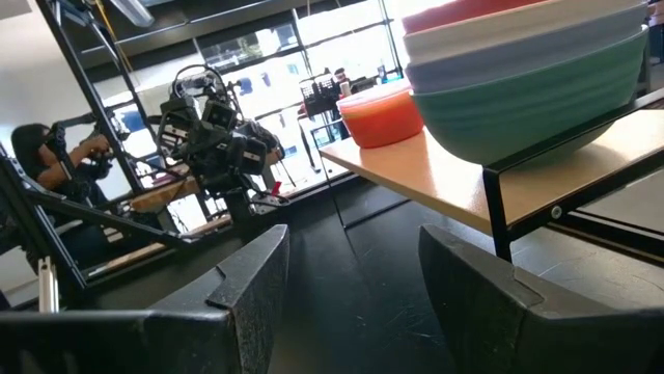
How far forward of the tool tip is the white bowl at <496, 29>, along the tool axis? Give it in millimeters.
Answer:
about 113 mm
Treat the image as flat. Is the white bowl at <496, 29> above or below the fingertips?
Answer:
above
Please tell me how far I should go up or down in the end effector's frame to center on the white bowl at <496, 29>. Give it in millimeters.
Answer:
up 73 mm
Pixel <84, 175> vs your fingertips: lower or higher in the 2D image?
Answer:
higher
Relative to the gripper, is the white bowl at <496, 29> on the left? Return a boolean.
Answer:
false
